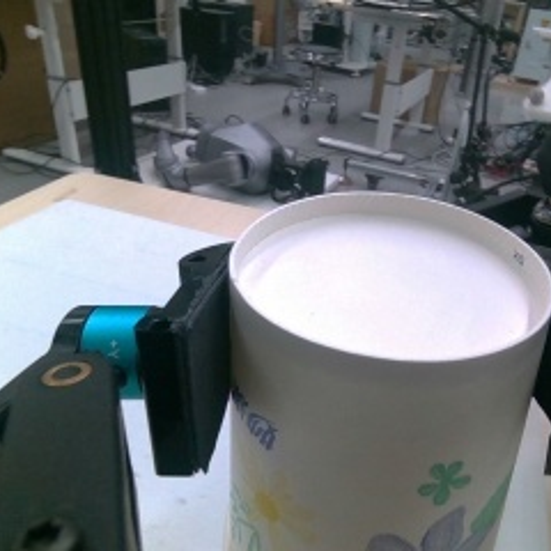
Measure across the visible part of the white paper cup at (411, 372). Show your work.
Physical size ≈ 4.8 cm
Edges: (234, 371), (535, 373)
Size in the image = √((535 − 234)² + (373 − 371)²) = 301 px
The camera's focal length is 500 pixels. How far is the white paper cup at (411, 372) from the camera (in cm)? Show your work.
Depth = focal length × physical size ÷ size in the image = 500 × 4.8 ÷ 301 = 8.0 cm
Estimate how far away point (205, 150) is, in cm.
200.5
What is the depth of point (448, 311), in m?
0.082
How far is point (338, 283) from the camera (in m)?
0.087
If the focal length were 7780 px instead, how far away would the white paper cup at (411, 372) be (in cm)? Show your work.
Depth = focal length × physical size ÷ size in the image = 7780 × 4.8 ÷ 301 = 124.1 cm
